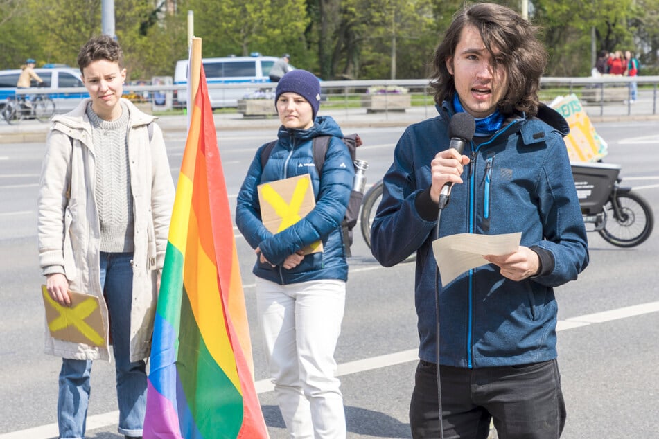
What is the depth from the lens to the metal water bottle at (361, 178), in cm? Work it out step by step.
Edges: (361, 159), (359, 192)
Actual span parallel to the image plane ≈ 18.4 cm
Span in the image = √((361 - 359)² + (192 - 159)²) = 33 px
Focal length ≈ 1000 px
Distance from the camera = focal length × actual span / span in the image = 1000 × 18.4 / 33 = 557.6 cm
